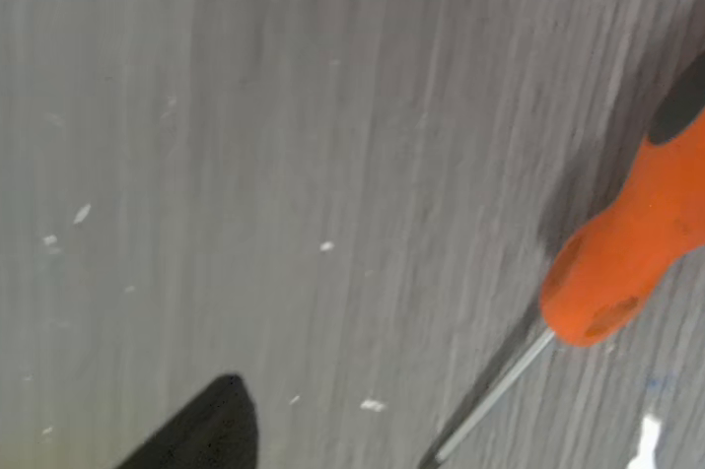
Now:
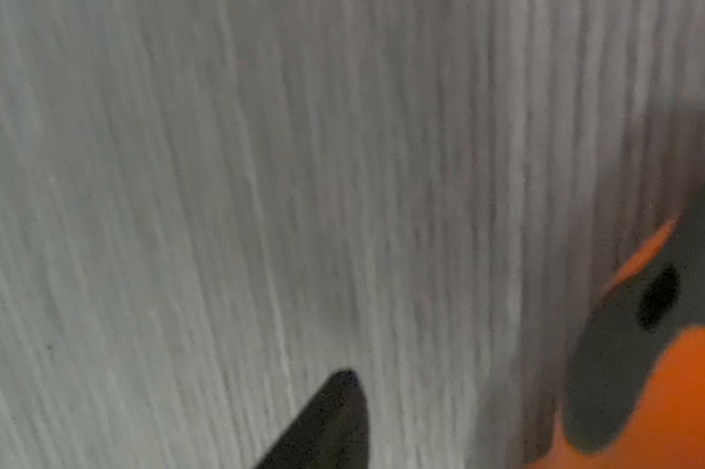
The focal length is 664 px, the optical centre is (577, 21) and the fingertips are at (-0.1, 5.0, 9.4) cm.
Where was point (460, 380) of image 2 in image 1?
[554, 152]
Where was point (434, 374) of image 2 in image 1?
[536, 143]
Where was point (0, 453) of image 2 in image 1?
[162, 175]
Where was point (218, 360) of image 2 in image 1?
[372, 110]
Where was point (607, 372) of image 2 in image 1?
[692, 85]
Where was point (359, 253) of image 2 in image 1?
[509, 33]
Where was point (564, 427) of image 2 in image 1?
[649, 137]
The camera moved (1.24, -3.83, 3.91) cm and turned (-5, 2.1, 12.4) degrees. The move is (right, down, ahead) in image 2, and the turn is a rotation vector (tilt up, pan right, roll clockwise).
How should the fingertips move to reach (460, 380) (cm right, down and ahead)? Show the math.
Match in image 1: (554, 152)
Lens distortion: small
With the camera's turn undone = (554, 152) rotated by (5, -2.1, -12.4) degrees = (552, 98)
Shift in y = 98 − 380 = -282 px
Pixels from centre = 98 − 21 = 77 px
Depth = (focal length × move down − pixels from centre × move ahead) / shift = (664 × (-3.83) − 77 × 3.91) / (-282) = (-2543.12 − 301.07) / (-282) = -2844.19 / (-282) = 10.1 cm
Right of the camera ≈ -1.8 cm
Down from the camera ≈ 5.1 cm
Offset = (right, down, depth) − fingertips = (-1.8, 5.1, 10.1) − (-0.1, 5.0, 9.4) = (-1.7, 0.1, 0.7) cm
Would closing now pinch that exact spot? maybe
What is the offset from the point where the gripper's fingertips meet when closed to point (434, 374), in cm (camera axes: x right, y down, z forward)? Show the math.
Match in image 1: (536, 143)
Lens distortion: small
With the camera's turn undone = (536, 143) rotated by (5, -2.1, -12.4) degrees = (533, 93)
Shift in y = 93 − 374 = -281 px
Pixels from centre = 93 − 21 = 72 px
Depth = (focal length × move down − pixels from centre × move ahead) / shift = (664 × (-3.83) − 72 × 3.91) / (-281) = (-2543.12 − 281.52) / (-281) = -2824.64 / (-281) = 10.1 cm
Right of the camera ≈ -2.2 cm
Down from the camera ≈ 5.0 cm
Offset = (right, down, depth) − fingertips = (-2.2, 5.0, 10.1) − (-0.1, 5.0, 9.4) = (-2.1, 0.0, 0.7) cm
Would closing now pinch that exact spot? maybe
